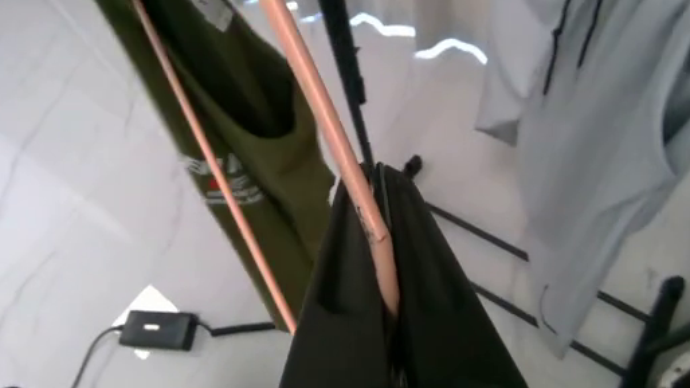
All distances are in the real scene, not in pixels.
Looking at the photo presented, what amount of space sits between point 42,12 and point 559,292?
9.139 ft

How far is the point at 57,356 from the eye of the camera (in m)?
1.234

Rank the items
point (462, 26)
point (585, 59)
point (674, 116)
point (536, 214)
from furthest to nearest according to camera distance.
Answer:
point (462, 26)
point (536, 214)
point (585, 59)
point (674, 116)

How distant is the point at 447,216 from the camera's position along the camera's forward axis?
1.254 meters

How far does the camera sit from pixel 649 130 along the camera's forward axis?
1.083 feet

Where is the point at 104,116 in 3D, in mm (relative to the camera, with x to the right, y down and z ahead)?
(-994, -322, 1755)

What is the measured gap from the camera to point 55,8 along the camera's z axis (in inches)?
89.77

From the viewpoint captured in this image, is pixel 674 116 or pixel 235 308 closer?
pixel 674 116

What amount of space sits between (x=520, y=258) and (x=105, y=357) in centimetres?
118.3

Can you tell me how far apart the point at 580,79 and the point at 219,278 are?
43.48 inches

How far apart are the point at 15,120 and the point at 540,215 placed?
2.116 m

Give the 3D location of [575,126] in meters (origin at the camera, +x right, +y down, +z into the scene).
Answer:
(0.247, -0.072, 0.467)

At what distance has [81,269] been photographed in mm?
1379

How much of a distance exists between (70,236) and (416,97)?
128.8cm

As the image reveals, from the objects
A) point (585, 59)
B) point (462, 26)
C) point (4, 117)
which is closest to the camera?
point (585, 59)

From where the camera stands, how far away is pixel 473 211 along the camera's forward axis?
1.255 meters

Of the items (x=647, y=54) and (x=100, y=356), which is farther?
(x=100, y=356)

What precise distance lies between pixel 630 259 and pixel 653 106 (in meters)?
0.963

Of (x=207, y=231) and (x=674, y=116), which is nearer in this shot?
(x=674, y=116)

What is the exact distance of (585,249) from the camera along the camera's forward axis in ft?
1.600

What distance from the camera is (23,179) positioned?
5.364 feet

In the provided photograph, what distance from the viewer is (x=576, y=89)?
1.508ft

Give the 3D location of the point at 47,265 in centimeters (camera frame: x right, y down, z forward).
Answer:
(-98.6, 23.6, 140.5)
